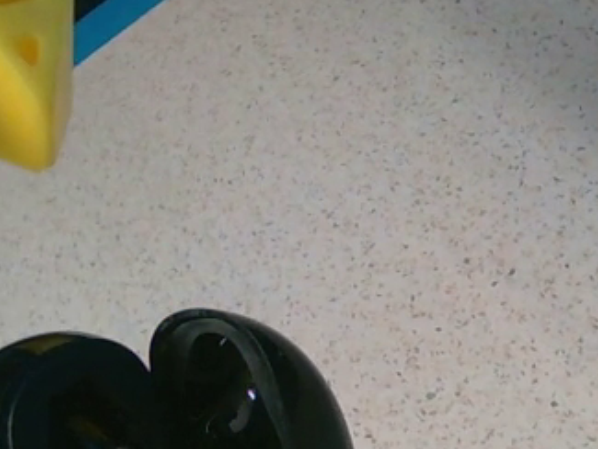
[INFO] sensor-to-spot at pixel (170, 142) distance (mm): 562
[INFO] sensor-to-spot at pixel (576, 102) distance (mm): 448
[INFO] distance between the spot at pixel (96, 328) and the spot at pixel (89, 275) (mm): 47
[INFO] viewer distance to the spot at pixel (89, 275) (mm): 515
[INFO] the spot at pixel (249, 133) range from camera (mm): 536
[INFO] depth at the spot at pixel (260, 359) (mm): 87
